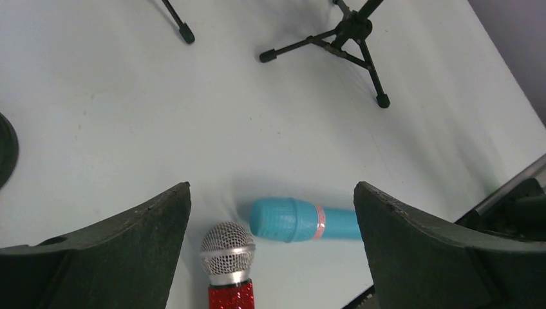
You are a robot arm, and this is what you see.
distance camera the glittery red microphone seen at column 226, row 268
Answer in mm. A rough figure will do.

228 mm.

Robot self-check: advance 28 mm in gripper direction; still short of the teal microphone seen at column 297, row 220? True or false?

True.

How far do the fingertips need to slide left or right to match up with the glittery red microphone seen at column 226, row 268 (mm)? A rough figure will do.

38 mm to the left.

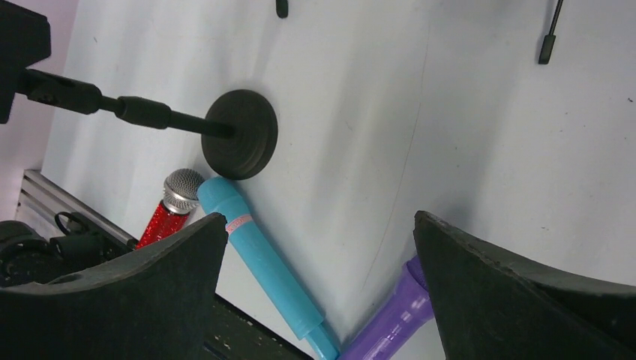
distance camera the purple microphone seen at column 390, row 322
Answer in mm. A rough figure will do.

271 mm.

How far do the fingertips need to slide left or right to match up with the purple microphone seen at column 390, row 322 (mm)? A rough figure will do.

59 mm to the right.

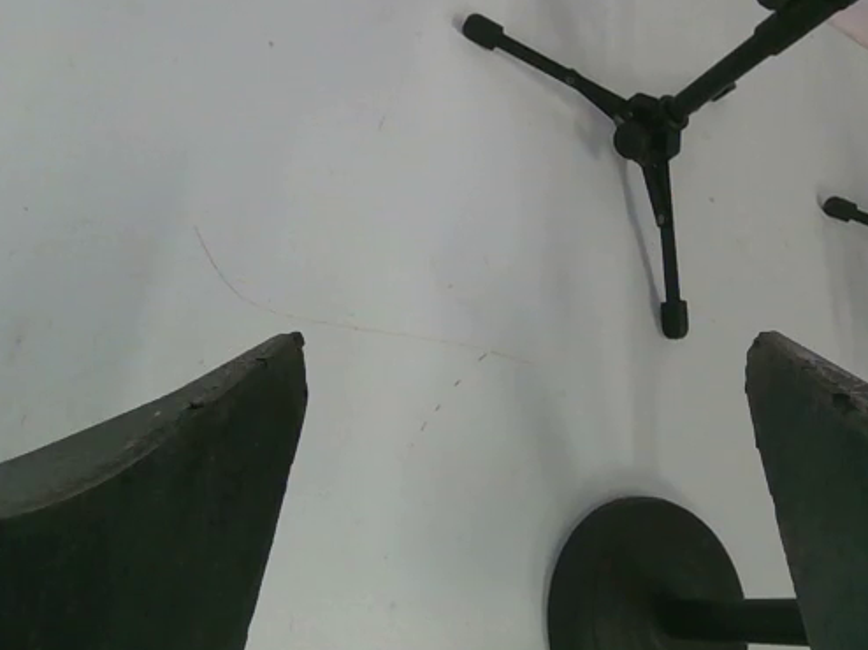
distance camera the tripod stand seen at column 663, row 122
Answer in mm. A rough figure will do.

433 mm.

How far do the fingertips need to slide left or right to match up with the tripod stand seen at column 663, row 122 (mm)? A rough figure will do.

77 mm to the right.

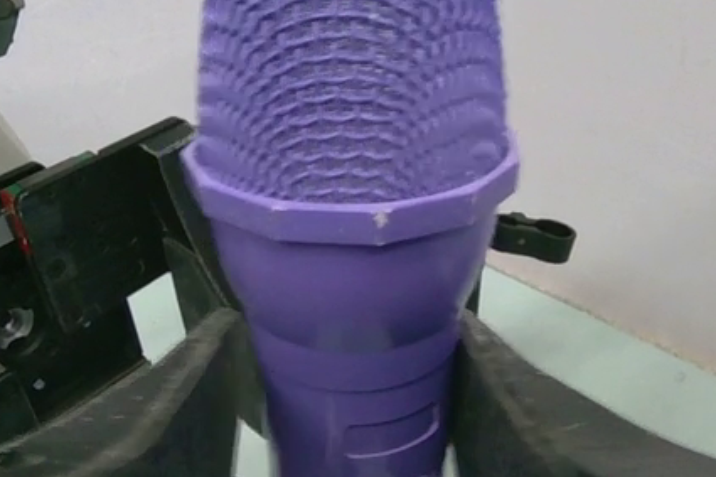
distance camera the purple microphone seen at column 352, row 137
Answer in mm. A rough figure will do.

89 mm.

